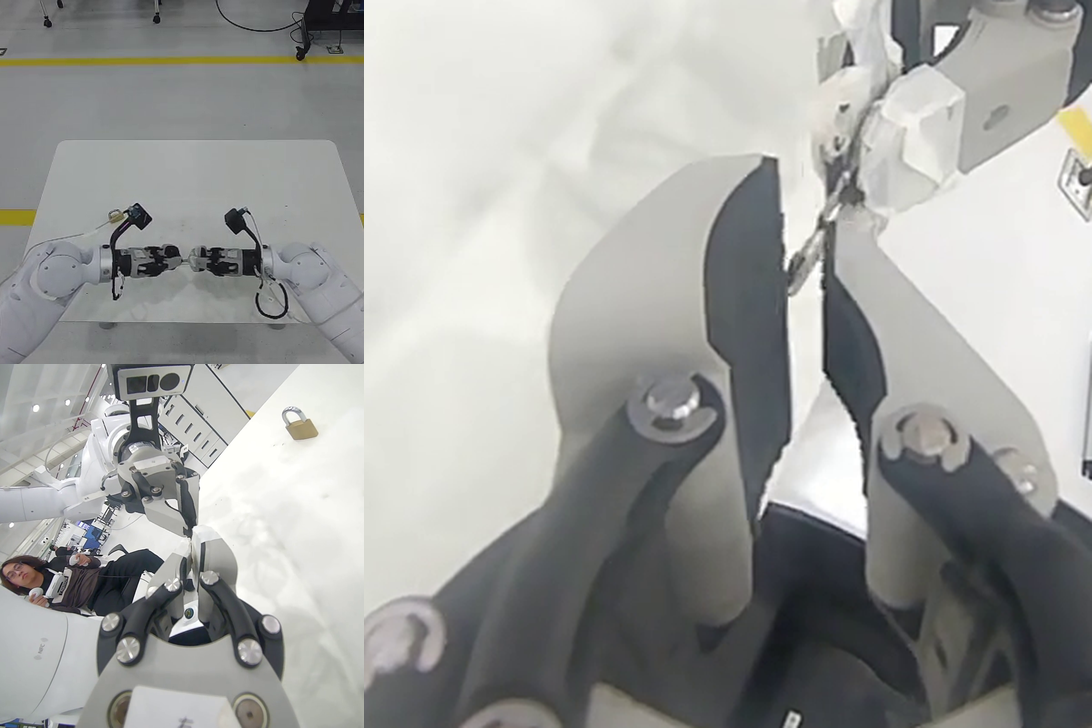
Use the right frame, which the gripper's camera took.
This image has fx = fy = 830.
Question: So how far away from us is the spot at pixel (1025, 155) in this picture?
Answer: The spot at pixel (1025, 155) sits about 157.8 centimetres away.

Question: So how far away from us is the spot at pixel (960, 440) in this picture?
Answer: The spot at pixel (960, 440) sits about 9.0 centimetres away.

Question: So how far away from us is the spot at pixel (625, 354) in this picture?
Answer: The spot at pixel (625, 354) sits about 9.7 centimetres away.

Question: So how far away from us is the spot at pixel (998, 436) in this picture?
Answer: The spot at pixel (998, 436) sits about 9.3 centimetres away.

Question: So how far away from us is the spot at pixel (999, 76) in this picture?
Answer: The spot at pixel (999, 76) sits about 14.3 centimetres away.

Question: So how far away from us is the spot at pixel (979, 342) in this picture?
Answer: The spot at pixel (979, 342) sits about 140.5 centimetres away.

